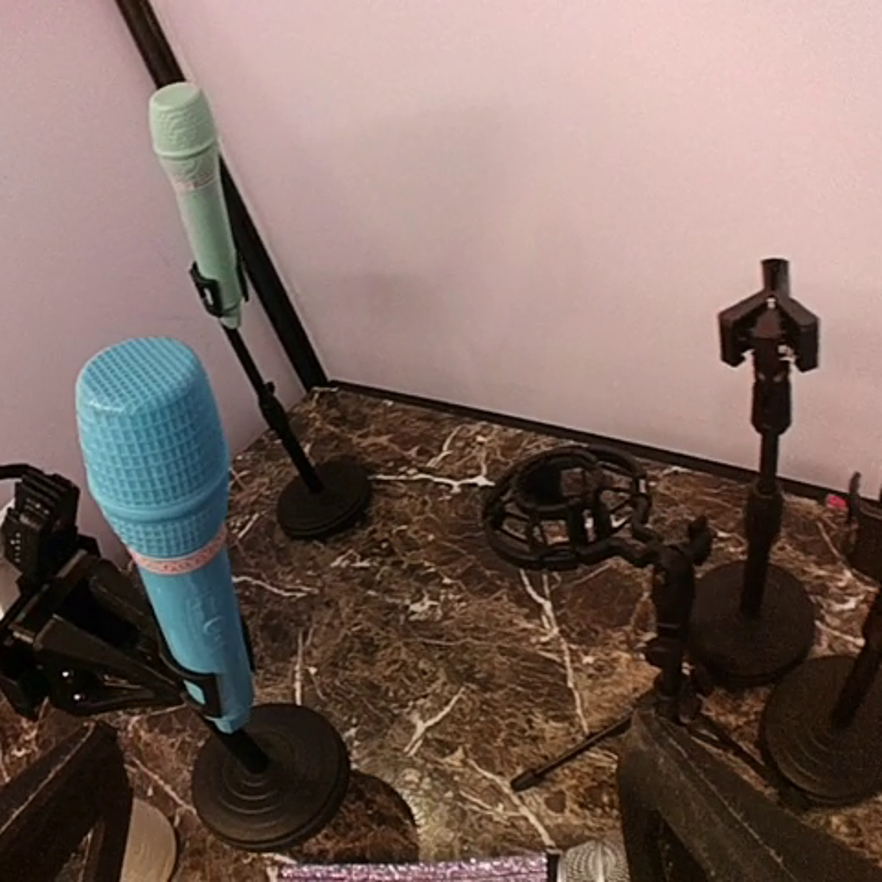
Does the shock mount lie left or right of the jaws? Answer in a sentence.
With the gripper as reference, the shock mount sits to the right.
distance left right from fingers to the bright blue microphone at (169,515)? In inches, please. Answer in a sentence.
In the left-right direction, the bright blue microphone at (169,515) is displaced from the claw by 2.3 inches to the left.
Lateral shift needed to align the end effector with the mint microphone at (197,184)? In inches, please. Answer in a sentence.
Lining my fingers up with the mint microphone at (197,184) takes a sideways move of 4.8 inches to the left.
